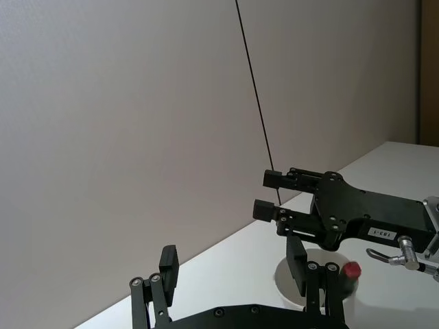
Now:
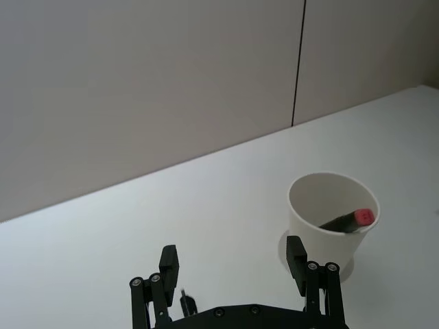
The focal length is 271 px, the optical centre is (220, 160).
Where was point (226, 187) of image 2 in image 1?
[226, 280]
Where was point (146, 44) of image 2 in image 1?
[133, 167]
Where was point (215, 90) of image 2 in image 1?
[200, 190]
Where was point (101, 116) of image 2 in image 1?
[101, 236]
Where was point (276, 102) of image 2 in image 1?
[257, 188]
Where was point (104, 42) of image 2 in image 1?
[98, 174]
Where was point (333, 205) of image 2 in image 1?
hidden
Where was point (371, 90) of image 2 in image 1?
[342, 156]
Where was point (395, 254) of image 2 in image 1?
[402, 318]
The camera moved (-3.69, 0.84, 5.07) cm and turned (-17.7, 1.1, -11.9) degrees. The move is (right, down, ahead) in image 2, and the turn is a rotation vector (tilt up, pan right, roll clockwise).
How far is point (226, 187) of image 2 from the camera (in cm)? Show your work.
Match in image 1: (226, 280)
Lens distortion: small
With the camera's turn undone = (226, 280) rotated by (17.7, -1.1, 11.9) degrees = (206, 188)
Shift in x = 206 − 226 = -20 px
Pixels from centre = 206 − 220 = -14 px
Depth = (focal length × move right − pixels from centre × move ahead) / shift = (271 × (-3.69) − (-14) × 5.07) / (-20) = (-999.99 − (-70.98)) / (-20) = -929.01 / (-20) = 46.5 cm
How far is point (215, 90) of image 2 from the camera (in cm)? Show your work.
Match in image 1: (200, 190)
Lens distortion: small
With the camera's turn undone = (200, 190) rotated by (17.7, -1.1, 11.9) degrees = (197, 101)
Shift in x = 197 − 215 = -18 px
Pixels from centre = 197 − 220 = -23 px
Depth = (focal length × move right − pixels from centre × move ahead) / shift = (271 × (-3.69) − (-23) × 5.07) / (-18) = (-999.99 − (-116.61)) / (-18) = -883.38 / (-18) = 49.1 cm
